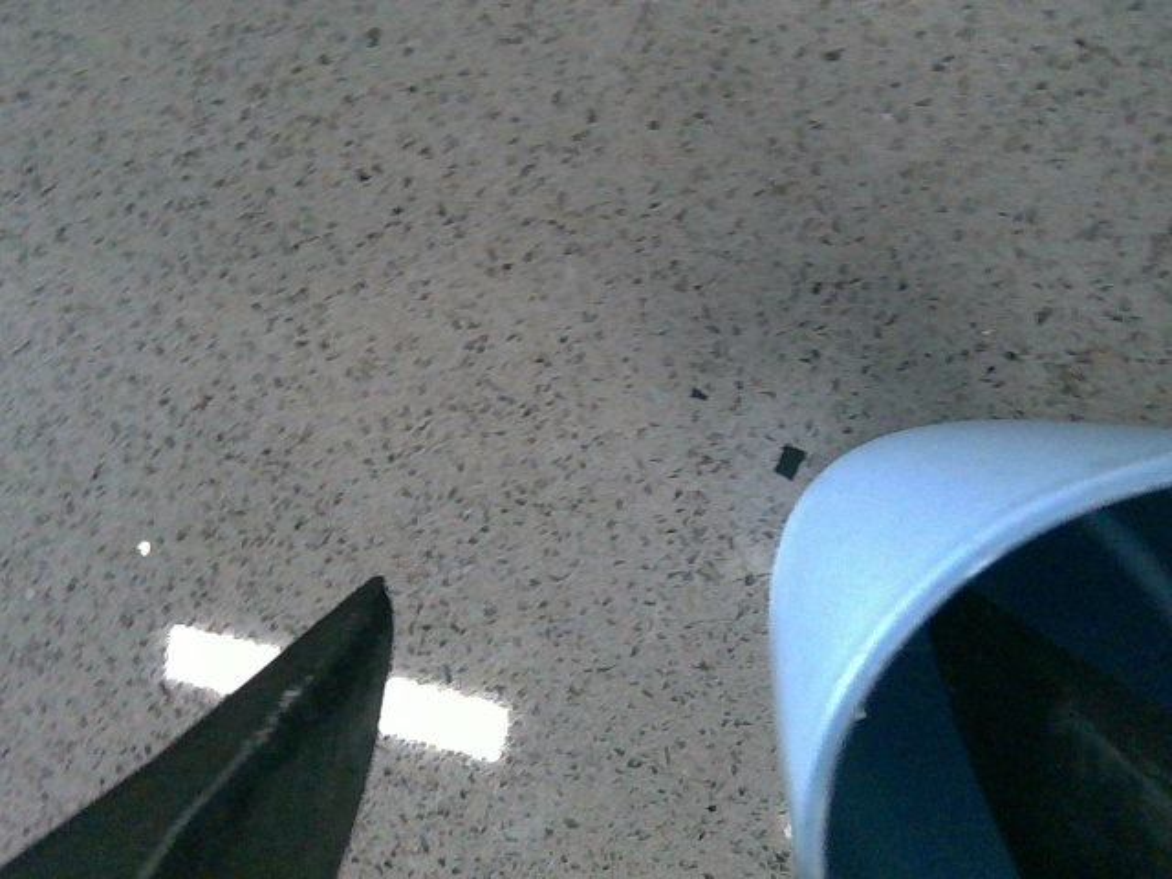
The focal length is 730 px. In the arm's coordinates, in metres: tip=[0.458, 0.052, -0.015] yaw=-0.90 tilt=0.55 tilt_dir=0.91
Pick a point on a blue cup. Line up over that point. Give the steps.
Blue cup: at (861, 570)
Going straight down, the gripper lands at: (661, 546)
Gap right in the image ≈ 0.024 m
Gap up in the image ≈ 0.008 m, after correcting for the viewing angle (in raw pixels, the point is below the landing spot)
Image right, in the arm's axes = (cos(yaw), sin(yaw)) = (cos(-0.90), sin(-0.90)) = (0.622, -0.783)
Image up, in the arm's axes = (-sin(yaw), cos(yaw)) = (0.783, 0.622)
Move = gap right × image right + gap up × image up = 0.024 × (0.622, -0.783) + 0.008 × (0.783, 0.622) = (0.021, -0.014) m
Goal = tip + move = (0.458, 0.052) + (0.021, -0.014) = (0.479, 0.038) m
Distance to move = √(0.021² + (-0.014)²) = 0.025 m
Lined up already (within 0.02 m)? 0.025 ≥ 0.02, so no
